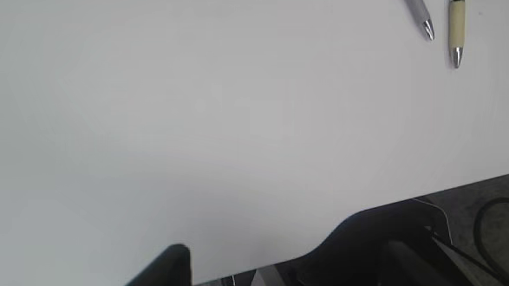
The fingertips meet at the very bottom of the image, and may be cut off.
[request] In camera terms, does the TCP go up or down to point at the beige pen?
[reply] up
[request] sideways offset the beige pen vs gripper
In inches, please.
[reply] 5.6 to the right
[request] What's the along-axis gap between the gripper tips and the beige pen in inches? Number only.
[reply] 10.7
